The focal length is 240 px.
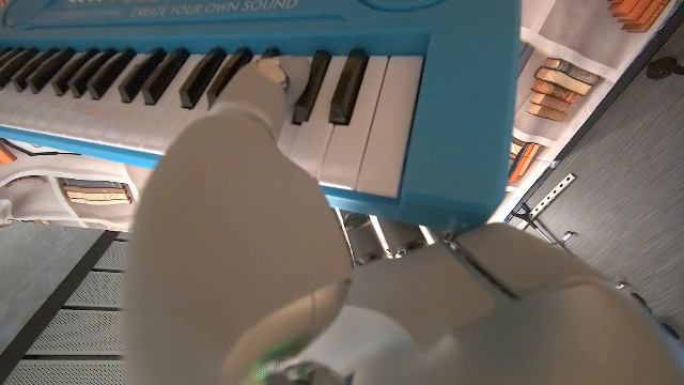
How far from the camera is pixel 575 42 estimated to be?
46.6 cm

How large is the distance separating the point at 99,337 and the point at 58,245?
1.616ft

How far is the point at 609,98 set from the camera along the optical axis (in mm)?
1253

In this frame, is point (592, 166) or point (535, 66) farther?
point (592, 166)

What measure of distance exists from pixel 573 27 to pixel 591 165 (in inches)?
50.15

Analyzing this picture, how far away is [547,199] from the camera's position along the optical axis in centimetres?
150.7

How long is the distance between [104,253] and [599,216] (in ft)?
9.099

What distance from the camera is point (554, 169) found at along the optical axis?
1.496 metres

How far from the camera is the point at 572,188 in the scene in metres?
1.382

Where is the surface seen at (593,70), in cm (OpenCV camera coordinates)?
(53.8, -24.7, 49.9)

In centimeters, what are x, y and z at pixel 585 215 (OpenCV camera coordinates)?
(136.3, 8.6, 130.6)

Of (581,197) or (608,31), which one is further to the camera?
(581,197)

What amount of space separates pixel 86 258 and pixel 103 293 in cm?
26.4

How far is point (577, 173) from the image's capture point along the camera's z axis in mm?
1365

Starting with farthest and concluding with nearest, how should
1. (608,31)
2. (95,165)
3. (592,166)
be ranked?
(592,166)
(95,165)
(608,31)

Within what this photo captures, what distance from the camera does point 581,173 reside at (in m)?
1.340

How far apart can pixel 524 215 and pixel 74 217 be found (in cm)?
227.3

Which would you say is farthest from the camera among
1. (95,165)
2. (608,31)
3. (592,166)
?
(592,166)

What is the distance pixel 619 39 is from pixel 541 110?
159 mm

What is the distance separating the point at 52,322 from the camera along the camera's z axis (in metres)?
1.114

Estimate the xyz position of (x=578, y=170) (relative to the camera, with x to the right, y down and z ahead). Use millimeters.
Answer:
(1380, -146, 1356)

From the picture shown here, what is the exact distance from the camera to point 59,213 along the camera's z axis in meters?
0.697
